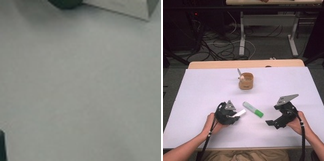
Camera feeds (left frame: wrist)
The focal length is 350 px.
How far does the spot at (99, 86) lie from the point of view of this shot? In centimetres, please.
I'd estimate 20.0 centimetres.
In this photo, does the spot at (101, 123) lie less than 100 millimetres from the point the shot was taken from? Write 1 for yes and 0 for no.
0
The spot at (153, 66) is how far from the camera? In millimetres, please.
Roughly 197 millimetres from the viewpoint.
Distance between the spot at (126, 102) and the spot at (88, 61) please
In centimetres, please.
3.9 centimetres or so.
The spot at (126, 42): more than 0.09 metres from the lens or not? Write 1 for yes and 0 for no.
1
